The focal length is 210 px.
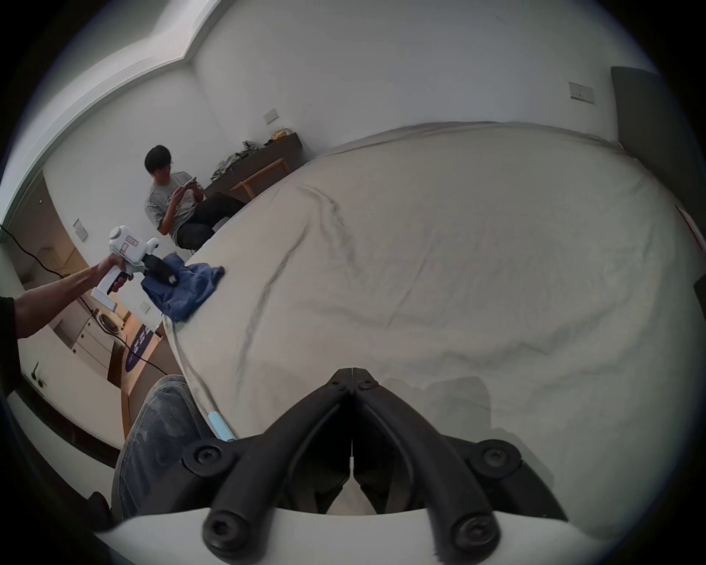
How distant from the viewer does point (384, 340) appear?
0.634 ft

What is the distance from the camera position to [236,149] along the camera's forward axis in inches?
69.50

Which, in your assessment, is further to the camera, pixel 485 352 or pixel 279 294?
pixel 279 294

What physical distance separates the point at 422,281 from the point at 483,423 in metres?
0.158

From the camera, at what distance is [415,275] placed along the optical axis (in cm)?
23.5

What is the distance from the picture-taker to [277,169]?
1280mm

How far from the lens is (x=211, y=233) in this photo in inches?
45.57

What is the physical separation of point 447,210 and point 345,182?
14.66 inches

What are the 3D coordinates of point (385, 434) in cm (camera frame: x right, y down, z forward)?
(1.2, 5.4, 6.1)

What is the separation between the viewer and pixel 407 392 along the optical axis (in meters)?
0.151

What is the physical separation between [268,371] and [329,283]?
5.43 inches

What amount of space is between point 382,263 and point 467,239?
117mm

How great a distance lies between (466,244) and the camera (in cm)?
23.8

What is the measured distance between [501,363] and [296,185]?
0.896 metres

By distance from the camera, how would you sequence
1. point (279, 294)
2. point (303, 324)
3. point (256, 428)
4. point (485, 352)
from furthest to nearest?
point (279, 294) > point (303, 324) > point (256, 428) > point (485, 352)

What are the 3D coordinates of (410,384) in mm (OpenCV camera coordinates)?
(47, 83, 154)

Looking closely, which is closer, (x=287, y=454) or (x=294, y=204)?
(x=287, y=454)

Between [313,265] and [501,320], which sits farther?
[313,265]

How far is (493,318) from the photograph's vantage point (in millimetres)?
163

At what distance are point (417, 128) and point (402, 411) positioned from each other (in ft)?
4.113

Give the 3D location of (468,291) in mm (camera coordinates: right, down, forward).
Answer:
(118, 8, 193)

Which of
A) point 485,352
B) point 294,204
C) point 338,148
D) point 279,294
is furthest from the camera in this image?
point 338,148

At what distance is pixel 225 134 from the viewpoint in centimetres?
165.0
